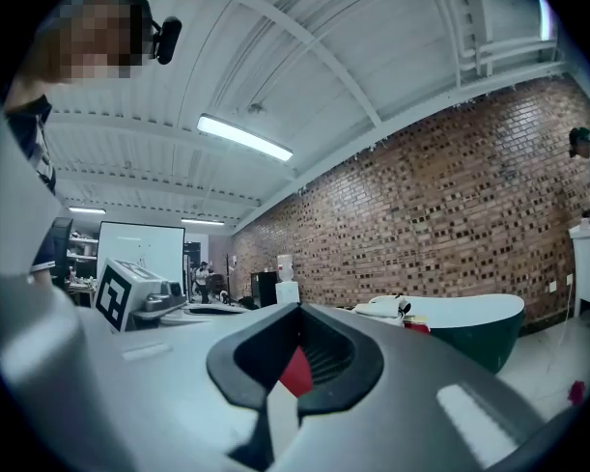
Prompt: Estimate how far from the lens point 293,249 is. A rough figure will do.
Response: 2.6m

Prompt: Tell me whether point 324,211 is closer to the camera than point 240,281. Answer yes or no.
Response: Yes

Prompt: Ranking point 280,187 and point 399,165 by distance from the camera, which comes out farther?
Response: Point 280,187

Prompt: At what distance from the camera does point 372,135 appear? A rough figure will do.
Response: 1.5m

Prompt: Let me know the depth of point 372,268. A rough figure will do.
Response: 1.5m

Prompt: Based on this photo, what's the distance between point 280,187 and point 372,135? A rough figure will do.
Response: 2.2m

